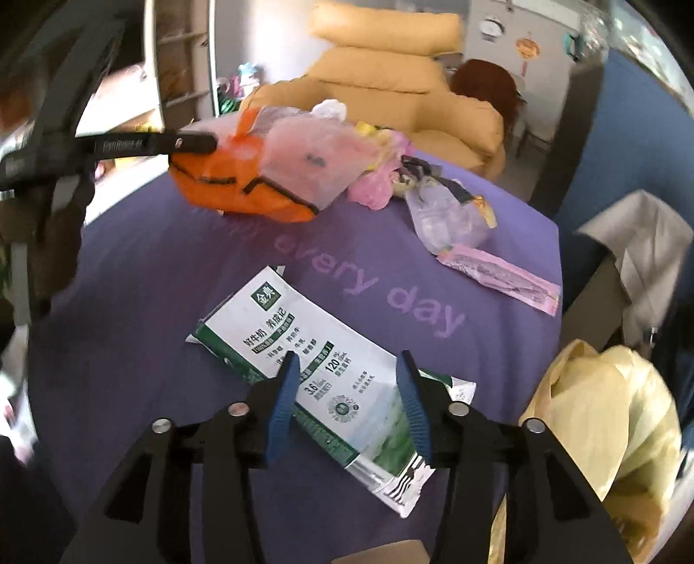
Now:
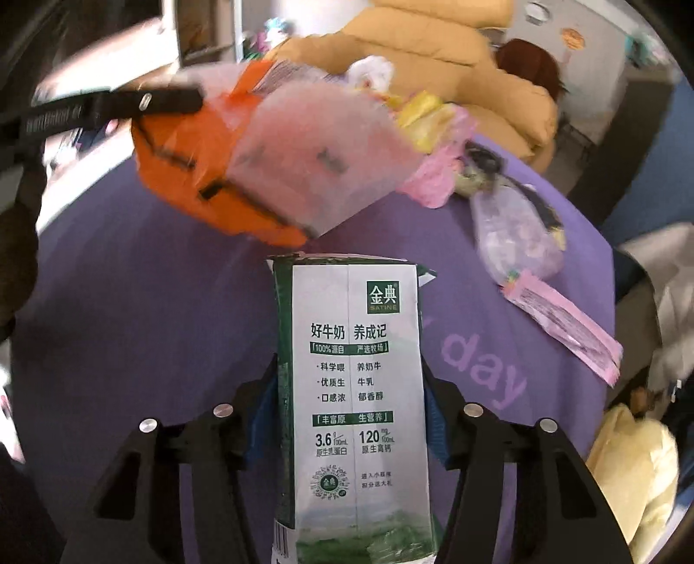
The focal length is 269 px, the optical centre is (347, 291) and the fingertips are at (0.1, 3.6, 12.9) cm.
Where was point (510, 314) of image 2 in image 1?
[446, 274]
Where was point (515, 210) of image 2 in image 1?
[443, 200]
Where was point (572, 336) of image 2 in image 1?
[503, 281]
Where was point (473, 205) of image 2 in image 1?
[407, 202]
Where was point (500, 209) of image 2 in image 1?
[430, 201]
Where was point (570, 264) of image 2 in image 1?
[501, 234]
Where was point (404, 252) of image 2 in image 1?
[357, 240]
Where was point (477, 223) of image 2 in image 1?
[412, 214]
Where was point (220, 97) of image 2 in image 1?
[228, 140]
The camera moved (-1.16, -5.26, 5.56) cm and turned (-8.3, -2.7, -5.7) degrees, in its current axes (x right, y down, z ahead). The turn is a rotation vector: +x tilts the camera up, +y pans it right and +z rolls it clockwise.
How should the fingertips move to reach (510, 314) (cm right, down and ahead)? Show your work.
Match in image 1: (446, 274)
Lens distortion: too large to triangulate
Estimated depth: about 15.5 cm
Right of the camera: about 10.9 cm
Down from the camera: about 1.5 cm
From the fingertips = (right, down, depth) - fingertips = (10.9, 1.5, 15.5) - (0.1, 3.6, 12.9) = (10.8, -2.1, 2.6) cm
Between the fingers? no
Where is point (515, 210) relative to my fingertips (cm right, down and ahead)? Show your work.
Match in image 1: (443, 200)
Lens distortion: too large to triangulate
Estimated depth: about 15.9 cm
Right of the camera: about 12.1 cm
Down from the camera: about -5.9 cm
From the fingertips = (right, down, depth) - fingertips = (12.1, -5.9, 15.9) - (0.1, 3.6, 12.9) = (12.0, -9.5, 3.0) cm
Between the fingers? no
